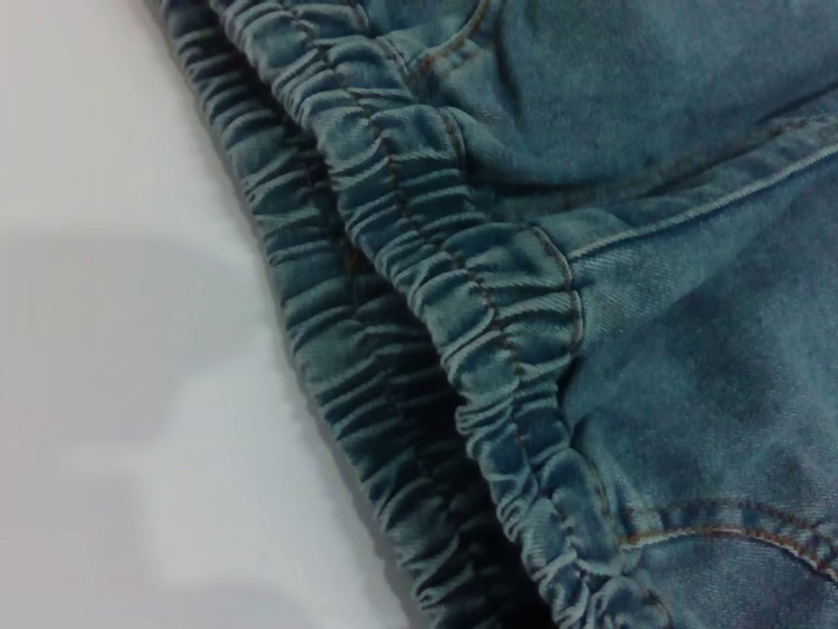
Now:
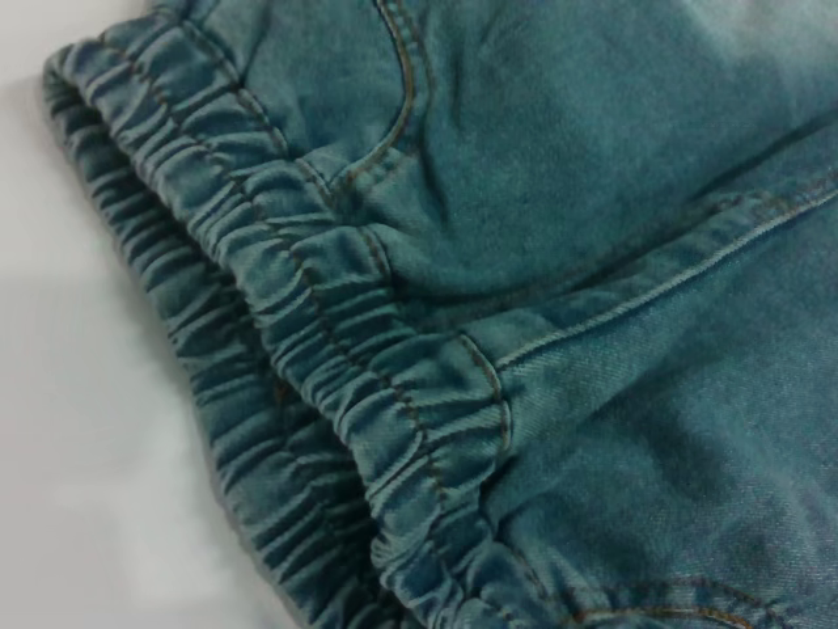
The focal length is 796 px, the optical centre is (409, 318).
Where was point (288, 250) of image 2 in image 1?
[368, 119]
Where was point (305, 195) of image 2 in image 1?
[385, 71]
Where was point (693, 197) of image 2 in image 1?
[758, 120]
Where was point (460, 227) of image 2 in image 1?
[532, 120]
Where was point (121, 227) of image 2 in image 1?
[204, 85]
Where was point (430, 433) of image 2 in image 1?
[502, 310]
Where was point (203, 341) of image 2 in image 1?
[279, 200]
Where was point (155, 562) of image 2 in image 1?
[226, 408]
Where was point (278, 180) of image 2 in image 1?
[359, 53]
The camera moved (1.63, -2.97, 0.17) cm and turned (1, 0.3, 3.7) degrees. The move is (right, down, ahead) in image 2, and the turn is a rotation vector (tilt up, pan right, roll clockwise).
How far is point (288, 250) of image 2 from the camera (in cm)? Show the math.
Same point in image 1: (368, 119)
Lens distortion: small
Corrected for the turn = (368, 119) rotated by (-1, -0.3, -3.7) degrees = (352, 137)
Disparity in y = 137 - 250 = -113 px
Pixels from centre = 137 - 318 = -181 px
Depth = (focal length * move down - pixels from centre * move ahead) / disparity = (796 * (-2.97) - (-181) * 0.17) / (-113) = (-2364.12 - (-30.77)) / (-113) = -2333.35 / (-113) = 20.6 cm
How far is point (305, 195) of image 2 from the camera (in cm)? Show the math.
Same point in image 1: (385, 71)
Lens distortion: small
Corrected for the turn = (385, 71) rotated by (-1, -0.3, -3.7) degrees = (366, 88)
Disparity in y = 88 - 195 = -107 px
Pixels from centre = 88 - 318 = -230 px
Depth = (focal length * move down - pixels from centre * move ahead) / disparity = (796 * (-2.97) - (-230) * 0.17) / (-107) = (-2364.12 - (-39.1)) / (-107) = -2325.02 / (-107) = 21.7 cm
